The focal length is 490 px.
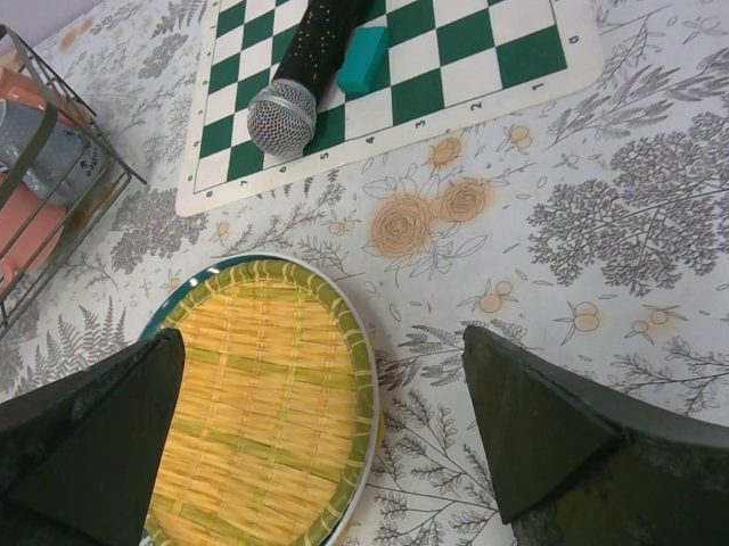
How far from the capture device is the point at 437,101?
337mm

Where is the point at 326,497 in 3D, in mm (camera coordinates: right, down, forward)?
(-19, 109, 236)

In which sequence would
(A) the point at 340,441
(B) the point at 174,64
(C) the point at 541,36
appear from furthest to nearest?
(B) the point at 174,64, (C) the point at 541,36, (A) the point at 340,441

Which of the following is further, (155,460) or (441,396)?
(441,396)

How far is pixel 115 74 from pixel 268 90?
0.341m

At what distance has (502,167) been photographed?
300mm

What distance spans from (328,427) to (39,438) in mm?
192

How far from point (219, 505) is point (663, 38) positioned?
35.8 cm

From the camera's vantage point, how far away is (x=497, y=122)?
0.312 metres

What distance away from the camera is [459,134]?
322mm

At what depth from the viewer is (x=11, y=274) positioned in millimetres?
427

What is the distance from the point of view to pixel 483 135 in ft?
1.027

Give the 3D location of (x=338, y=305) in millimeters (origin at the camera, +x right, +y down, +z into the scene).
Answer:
(-14, 18, 266)

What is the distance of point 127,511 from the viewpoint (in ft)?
0.338

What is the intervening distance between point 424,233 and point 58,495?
0.832 ft

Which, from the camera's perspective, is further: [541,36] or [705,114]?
[541,36]

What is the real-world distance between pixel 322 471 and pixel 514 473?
0.503ft

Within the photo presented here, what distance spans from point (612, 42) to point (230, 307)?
10.95 inches

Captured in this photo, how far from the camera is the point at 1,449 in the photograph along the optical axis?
63 millimetres

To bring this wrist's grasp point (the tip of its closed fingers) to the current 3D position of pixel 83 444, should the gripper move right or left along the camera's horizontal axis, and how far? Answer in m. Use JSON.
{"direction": "left", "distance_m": 0.038}

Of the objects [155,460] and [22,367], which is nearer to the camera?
[155,460]

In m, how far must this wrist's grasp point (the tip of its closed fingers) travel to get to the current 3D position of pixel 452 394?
0.139

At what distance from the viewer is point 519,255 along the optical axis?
0.276m

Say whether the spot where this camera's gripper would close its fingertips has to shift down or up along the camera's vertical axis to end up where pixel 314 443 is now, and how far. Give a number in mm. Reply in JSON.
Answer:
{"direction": "down", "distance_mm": 69}

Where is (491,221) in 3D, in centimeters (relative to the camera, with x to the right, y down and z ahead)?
(7.2, -3.0, 29.0)

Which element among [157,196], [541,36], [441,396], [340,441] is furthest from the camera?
[157,196]

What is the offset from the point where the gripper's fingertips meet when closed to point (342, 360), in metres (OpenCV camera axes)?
(0.001, 0.026, 0.112)
